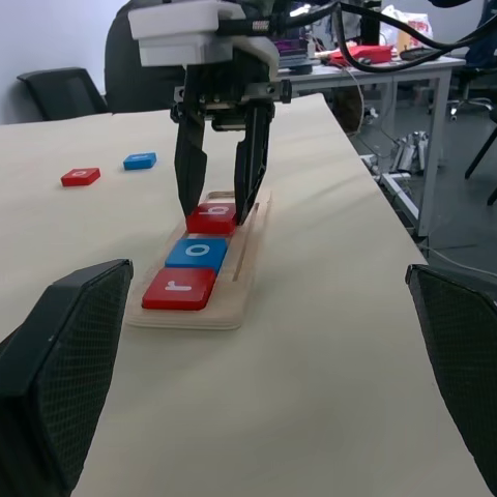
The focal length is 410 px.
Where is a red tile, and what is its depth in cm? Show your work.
Location: (180, 289)
Edges: (147, 289), (211, 289)
Apparent span = 211 - 147 = 64 px
True span ≈ 3.2 cm
Distance from the camera = focal length * true span / apparent span = 410 * 3.2 / 64 = 20.5 cm
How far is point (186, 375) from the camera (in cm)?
15.8
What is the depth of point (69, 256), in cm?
25.8
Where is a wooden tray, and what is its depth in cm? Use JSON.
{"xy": [224, 313], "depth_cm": 18.7}
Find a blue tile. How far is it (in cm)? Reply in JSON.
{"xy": [192, 253], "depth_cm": 22.7}
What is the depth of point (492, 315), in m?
0.069
